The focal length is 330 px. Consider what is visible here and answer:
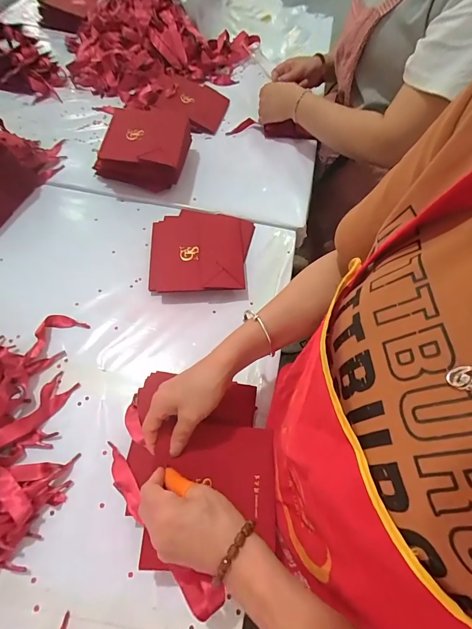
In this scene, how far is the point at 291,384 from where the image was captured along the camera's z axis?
0.368m

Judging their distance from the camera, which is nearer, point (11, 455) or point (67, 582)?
point (67, 582)

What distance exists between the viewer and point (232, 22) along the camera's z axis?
95.8 centimetres

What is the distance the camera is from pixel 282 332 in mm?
355

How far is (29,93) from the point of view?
77.7 centimetres

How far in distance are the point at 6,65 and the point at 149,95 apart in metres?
0.349

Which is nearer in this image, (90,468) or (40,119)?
(90,468)

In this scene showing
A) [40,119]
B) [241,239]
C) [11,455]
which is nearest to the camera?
[11,455]

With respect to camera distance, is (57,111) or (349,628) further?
(57,111)

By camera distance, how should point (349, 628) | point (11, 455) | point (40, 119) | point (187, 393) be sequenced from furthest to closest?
point (40, 119) → point (11, 455) → point (187, 393) → point (349, 628)

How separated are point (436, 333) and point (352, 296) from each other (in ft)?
0.206

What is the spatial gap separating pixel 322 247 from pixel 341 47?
1.362ft

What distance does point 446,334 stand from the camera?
15.4 cm

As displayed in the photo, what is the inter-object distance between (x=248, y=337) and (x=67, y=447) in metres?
0.276

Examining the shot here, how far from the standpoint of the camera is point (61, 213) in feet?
1.952

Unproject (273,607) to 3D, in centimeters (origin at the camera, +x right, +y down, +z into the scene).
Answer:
(2.7, 21.6, 24.0)

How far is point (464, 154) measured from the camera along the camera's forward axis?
185 millimetres

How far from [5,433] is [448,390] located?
1.527ft

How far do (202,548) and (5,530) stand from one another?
23.9cm

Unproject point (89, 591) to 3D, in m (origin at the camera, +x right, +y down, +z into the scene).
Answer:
(-0.156, 0.296, 0.348)

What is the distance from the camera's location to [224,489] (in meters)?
0.360

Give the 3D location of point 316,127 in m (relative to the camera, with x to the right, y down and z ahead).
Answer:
(0.164, -0.381, 0.663)

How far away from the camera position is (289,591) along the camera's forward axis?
0.248 meters
